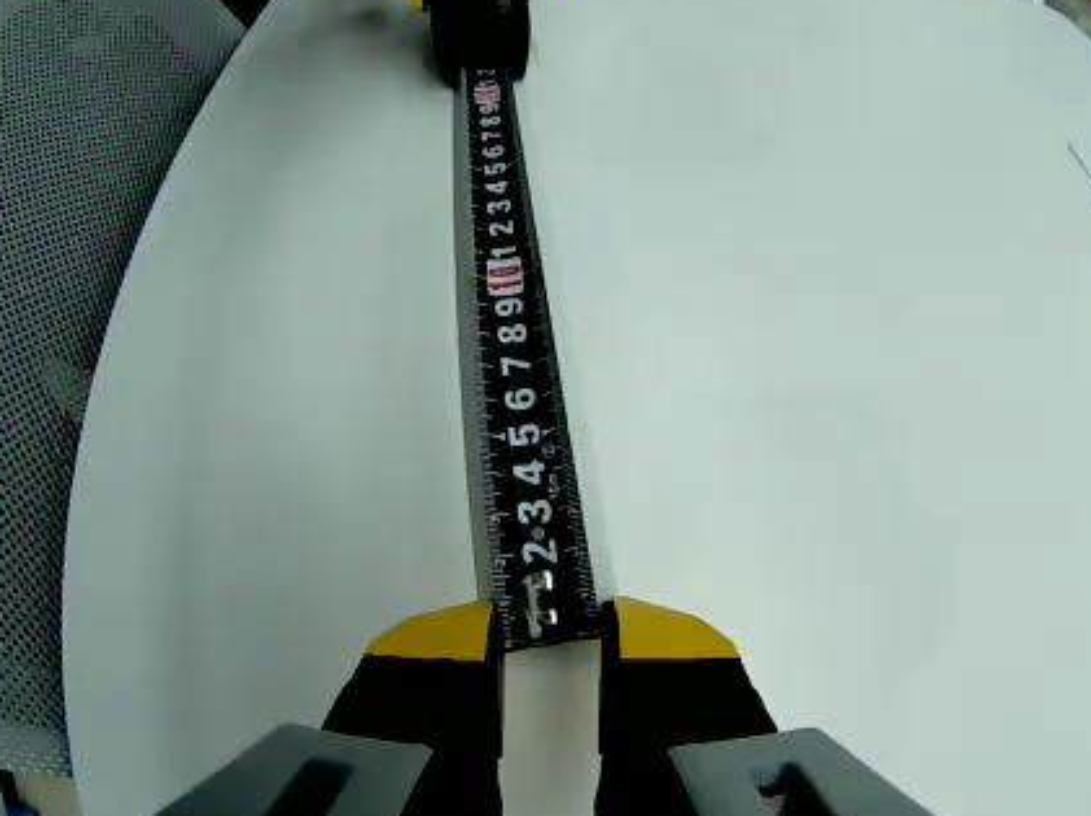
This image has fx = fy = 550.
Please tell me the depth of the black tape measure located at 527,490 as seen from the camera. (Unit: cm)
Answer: 12.9 cm
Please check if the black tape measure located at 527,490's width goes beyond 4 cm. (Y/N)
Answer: N
